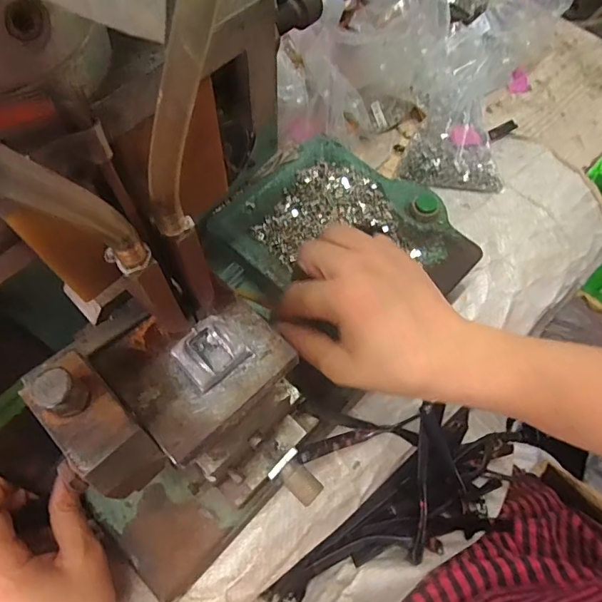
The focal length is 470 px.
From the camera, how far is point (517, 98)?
675 millimetres

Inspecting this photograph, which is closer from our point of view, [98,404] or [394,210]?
[98,404]

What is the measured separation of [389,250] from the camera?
0.964 ft

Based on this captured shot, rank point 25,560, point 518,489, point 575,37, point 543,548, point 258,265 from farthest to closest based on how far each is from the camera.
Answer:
point 575,37, point 518,489, point 543,548, point 258,265, point 25,560

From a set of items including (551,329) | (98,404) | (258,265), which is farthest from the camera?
(551,329)

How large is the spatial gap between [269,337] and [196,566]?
0.680 feet

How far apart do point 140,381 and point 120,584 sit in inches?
9.06

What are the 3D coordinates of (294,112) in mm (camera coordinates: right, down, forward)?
(-7, -207, 509)

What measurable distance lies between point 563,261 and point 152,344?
1.536 feet

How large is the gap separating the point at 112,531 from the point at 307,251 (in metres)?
0.252

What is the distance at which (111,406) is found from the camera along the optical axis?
0.724ft

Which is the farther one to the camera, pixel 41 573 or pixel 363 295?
pixel 41 573

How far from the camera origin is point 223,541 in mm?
346

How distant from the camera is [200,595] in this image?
36.8 centimetres

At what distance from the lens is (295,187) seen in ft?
1.435

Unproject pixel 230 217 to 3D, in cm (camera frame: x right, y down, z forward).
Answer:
(-6.4, -7.5, 42.1)

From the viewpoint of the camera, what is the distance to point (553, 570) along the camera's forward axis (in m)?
0.369

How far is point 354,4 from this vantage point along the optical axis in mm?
633

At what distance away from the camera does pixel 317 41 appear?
48.3 centimetres

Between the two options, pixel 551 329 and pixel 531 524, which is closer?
pixel 531 524

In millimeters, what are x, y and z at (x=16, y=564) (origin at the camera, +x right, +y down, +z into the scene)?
(-176, 163, 289)

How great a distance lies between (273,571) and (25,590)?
0.602 feet

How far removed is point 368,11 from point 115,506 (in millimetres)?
646
